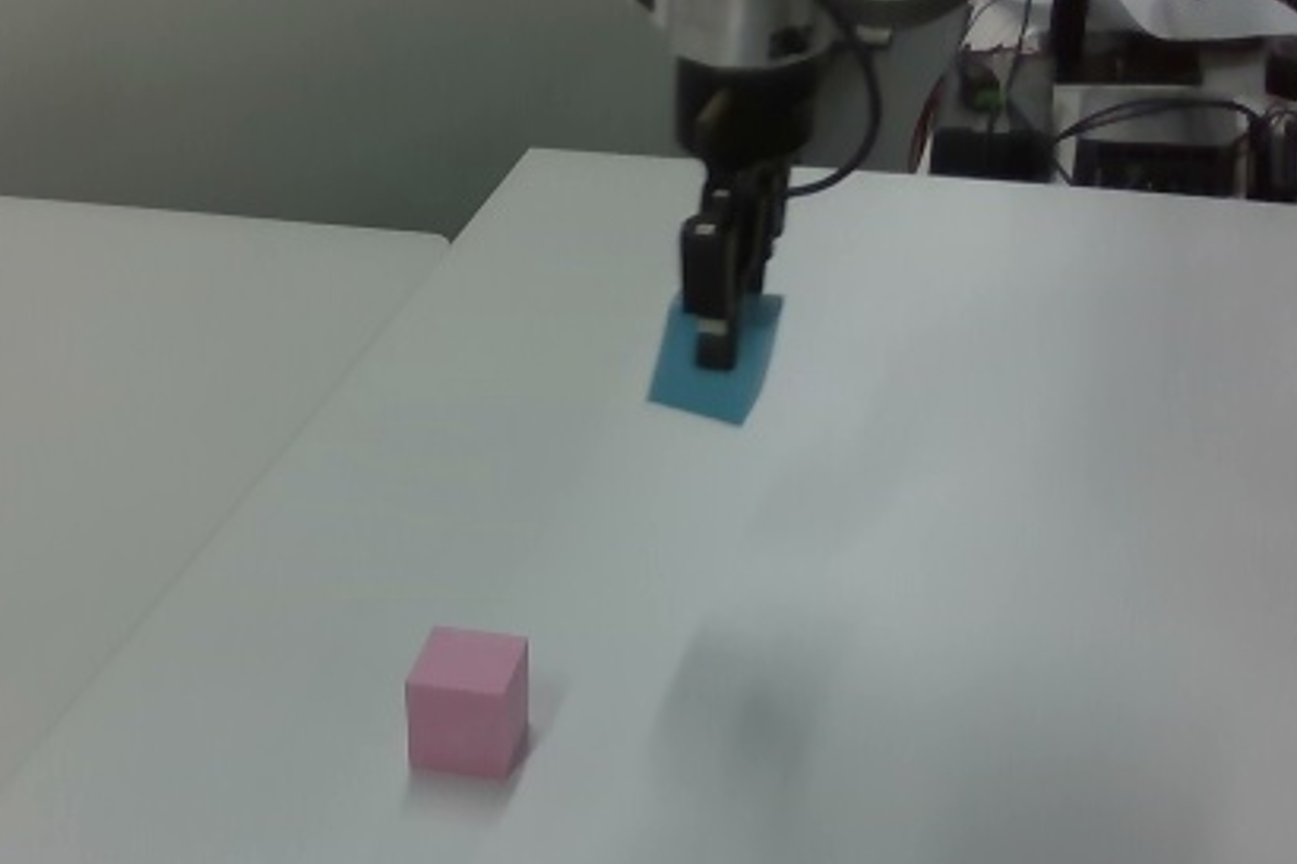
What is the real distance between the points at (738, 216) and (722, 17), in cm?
11.1
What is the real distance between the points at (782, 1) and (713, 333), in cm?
19.3
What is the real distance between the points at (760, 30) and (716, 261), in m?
0.122
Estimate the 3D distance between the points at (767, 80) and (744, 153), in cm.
3.9
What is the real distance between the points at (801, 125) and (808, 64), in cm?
3.2
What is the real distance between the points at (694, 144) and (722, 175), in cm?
2.3
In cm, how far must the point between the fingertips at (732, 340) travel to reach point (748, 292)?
3.2
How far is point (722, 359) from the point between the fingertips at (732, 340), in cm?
4.0
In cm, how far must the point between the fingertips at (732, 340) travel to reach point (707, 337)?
4.5
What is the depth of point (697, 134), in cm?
104.3
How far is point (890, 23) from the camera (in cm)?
88.9
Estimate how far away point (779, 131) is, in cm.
103.0
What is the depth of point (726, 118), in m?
1.026
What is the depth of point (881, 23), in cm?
89.4
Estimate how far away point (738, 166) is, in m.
1.040
